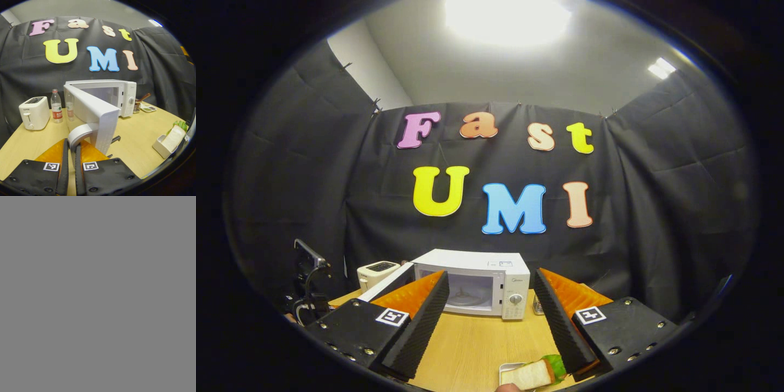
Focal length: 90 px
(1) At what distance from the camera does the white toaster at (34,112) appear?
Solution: Maybe 14.1 inches.
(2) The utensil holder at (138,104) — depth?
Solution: It's about 26.3 inches away.
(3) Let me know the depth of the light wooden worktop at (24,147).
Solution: Somewhere near 9.0 inches.
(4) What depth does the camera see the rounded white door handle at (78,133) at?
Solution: Depth: 4.7 inches.
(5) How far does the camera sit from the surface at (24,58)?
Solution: Roughly 19.4 inches.
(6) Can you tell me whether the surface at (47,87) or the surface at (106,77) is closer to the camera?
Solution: Closer: the surface at (47,87)
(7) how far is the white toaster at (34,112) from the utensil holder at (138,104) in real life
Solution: Best guess: 28.8 inches.
